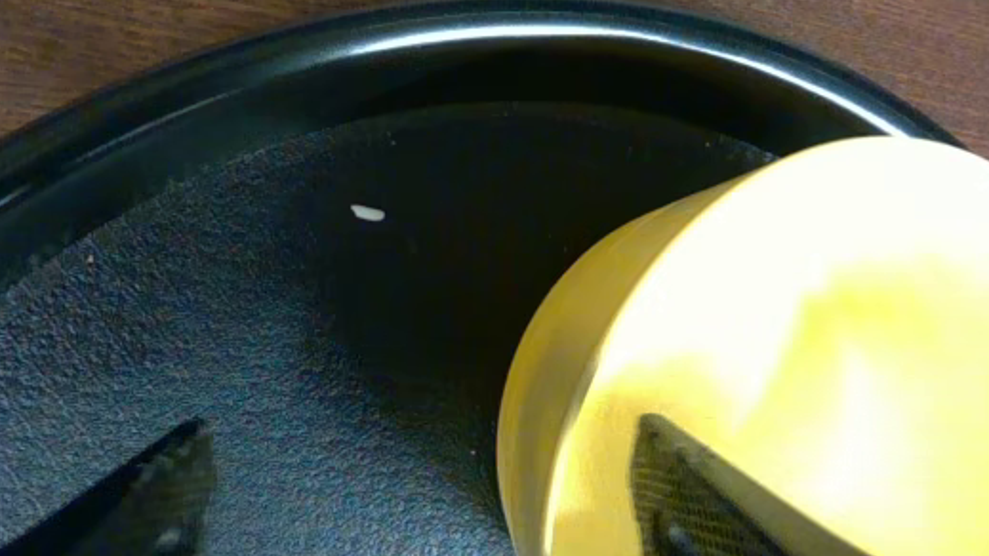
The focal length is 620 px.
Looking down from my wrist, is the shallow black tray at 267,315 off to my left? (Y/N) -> Y
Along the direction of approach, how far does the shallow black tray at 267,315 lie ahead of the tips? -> around 31 mm
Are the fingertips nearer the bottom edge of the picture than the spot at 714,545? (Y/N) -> N
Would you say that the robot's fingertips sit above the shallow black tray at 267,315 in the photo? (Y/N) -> N
